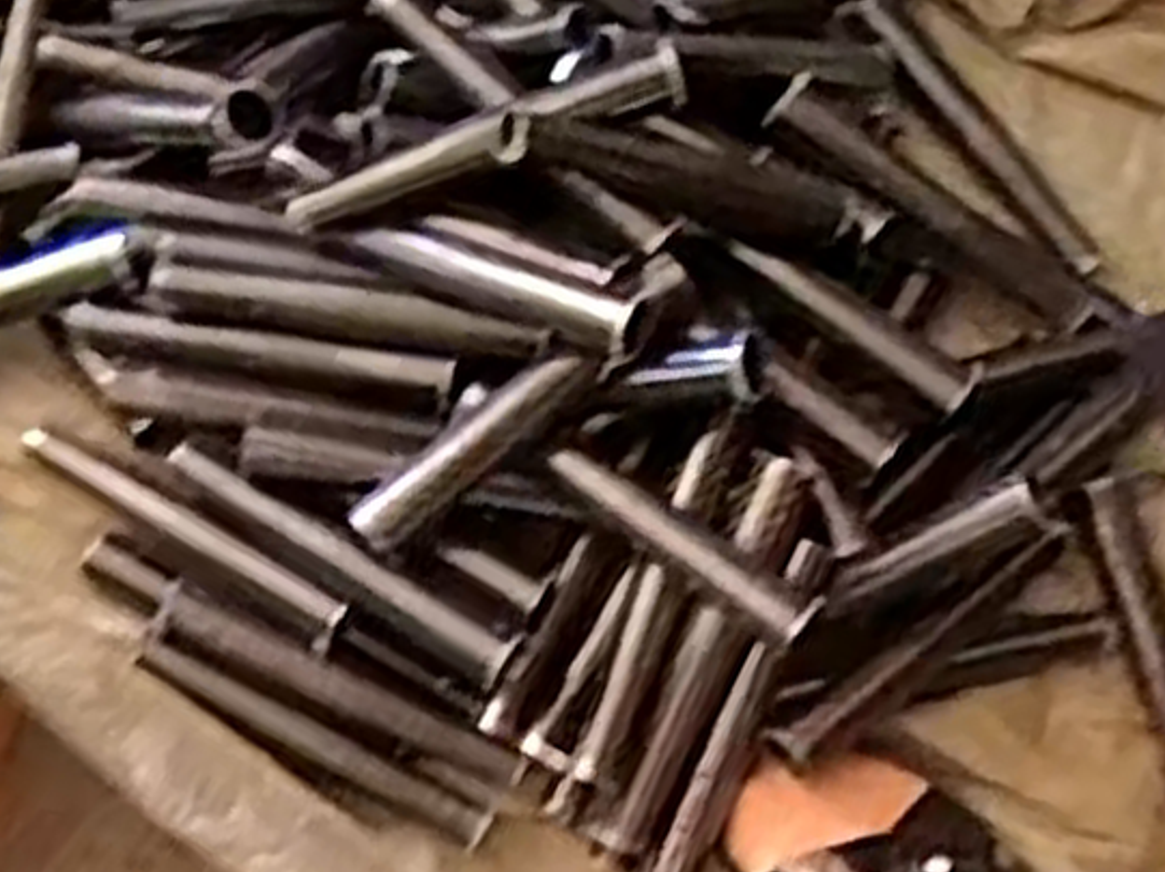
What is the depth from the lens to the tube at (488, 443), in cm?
60.0
